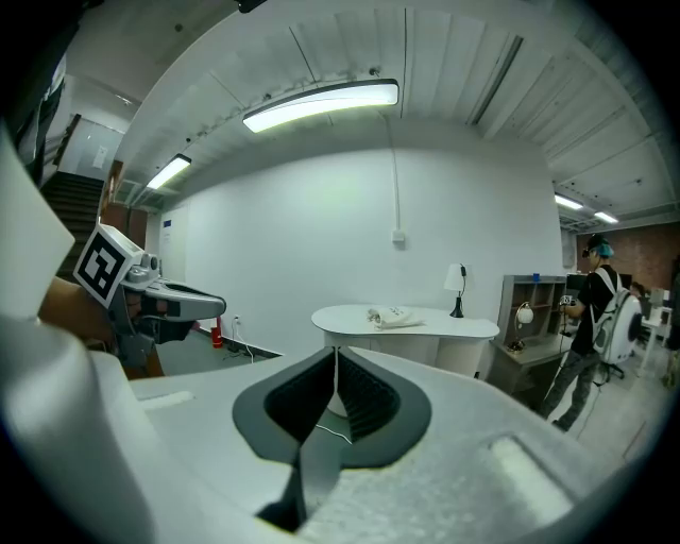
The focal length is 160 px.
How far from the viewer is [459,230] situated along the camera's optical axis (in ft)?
3.700

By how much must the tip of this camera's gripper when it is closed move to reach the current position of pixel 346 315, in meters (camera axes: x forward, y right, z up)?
(0.959, 0.060, -0.261)

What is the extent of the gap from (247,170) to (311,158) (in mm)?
883

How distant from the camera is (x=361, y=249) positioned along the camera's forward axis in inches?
52.64

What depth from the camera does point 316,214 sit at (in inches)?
56.11

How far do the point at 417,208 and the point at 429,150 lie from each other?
61.3 centimetres

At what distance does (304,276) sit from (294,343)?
0.701 metres

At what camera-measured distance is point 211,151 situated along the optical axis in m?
1.568

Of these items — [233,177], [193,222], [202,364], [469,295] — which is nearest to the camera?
[469,295]

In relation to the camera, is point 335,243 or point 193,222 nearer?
point 335,243

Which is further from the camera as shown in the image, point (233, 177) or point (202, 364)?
point (233, 177)

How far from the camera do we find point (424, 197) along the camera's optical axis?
119.2cm

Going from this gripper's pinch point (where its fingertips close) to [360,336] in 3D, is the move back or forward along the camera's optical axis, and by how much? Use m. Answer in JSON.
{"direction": "forward", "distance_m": 0.676}

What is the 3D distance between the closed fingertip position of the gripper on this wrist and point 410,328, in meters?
0.859

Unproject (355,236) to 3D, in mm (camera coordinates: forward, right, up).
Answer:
(1346, 138, 278)

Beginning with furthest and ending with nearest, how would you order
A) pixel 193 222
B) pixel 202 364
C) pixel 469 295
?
pixel 193 222
pixel 202 364
pixel 469 295

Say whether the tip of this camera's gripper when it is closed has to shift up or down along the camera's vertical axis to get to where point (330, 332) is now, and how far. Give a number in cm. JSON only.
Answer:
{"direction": "down", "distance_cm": 28.3}

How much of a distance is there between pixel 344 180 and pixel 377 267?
33.11 inches

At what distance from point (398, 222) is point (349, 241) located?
449mm

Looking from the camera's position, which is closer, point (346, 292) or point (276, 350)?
point (346, 292)

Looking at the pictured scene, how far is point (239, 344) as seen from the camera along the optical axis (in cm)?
170.0

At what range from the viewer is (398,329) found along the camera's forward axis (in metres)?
0.813

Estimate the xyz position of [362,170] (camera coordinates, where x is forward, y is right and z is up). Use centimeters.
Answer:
(131.0, 21.4, 88.9)

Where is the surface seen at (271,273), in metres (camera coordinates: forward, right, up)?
(1.556, -0.686, -0.047)

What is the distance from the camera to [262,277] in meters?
1.585

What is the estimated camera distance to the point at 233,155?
1703mm

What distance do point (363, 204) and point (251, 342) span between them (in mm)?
1928
